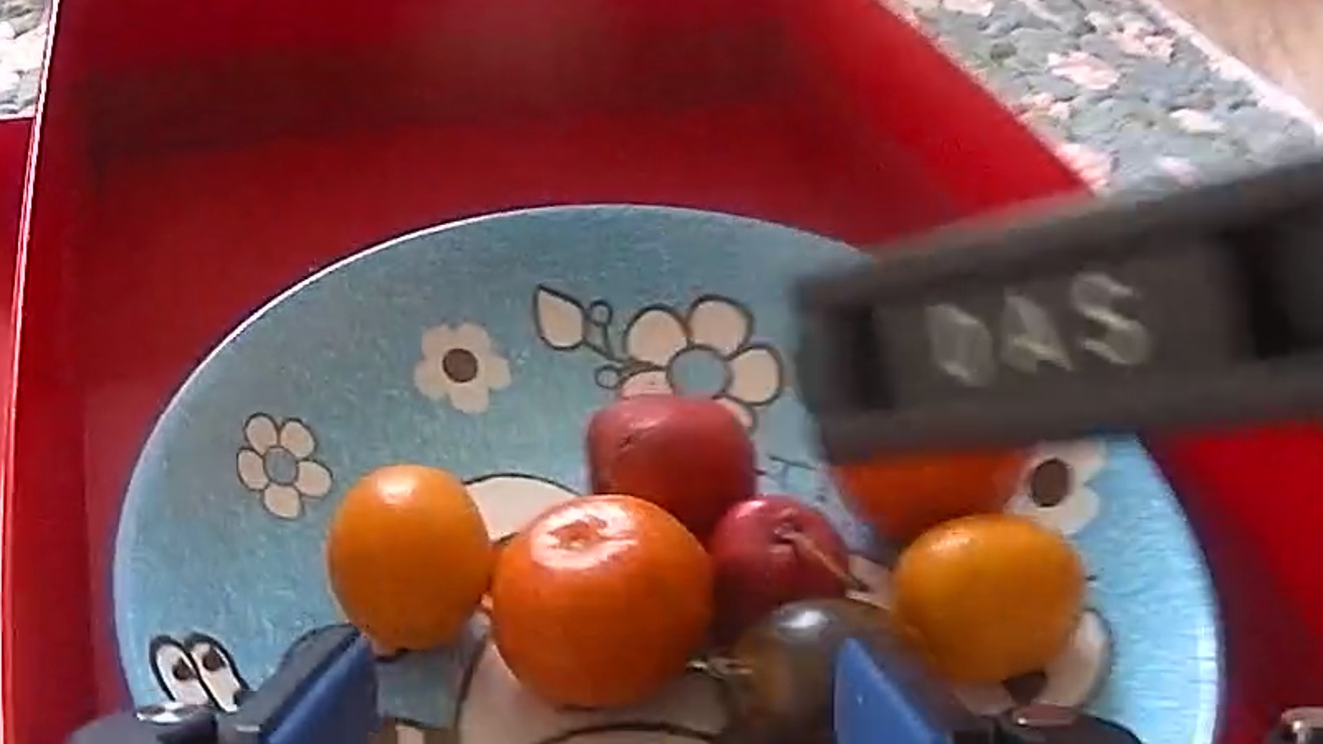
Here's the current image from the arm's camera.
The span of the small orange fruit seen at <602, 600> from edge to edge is 3.8 cm.
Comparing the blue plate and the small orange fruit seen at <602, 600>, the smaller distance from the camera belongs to the small orange fruit.
